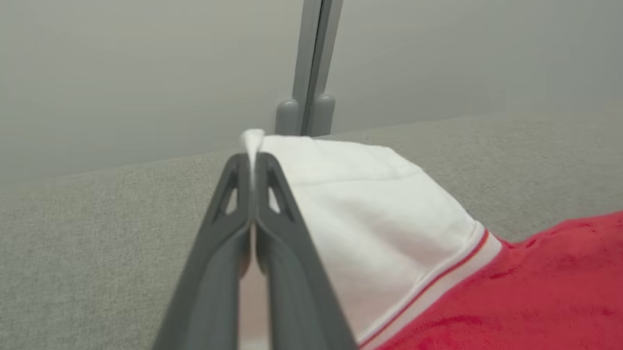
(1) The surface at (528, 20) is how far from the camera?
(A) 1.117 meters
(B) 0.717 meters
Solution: B
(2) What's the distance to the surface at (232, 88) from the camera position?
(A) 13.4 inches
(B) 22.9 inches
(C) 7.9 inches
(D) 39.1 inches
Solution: B
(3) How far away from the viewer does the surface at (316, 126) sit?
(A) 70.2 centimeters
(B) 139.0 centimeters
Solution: A
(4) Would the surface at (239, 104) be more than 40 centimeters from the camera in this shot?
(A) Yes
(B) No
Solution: A
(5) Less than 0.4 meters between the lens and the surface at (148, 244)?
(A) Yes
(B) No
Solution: A
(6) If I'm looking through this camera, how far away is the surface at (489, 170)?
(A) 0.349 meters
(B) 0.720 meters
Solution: A
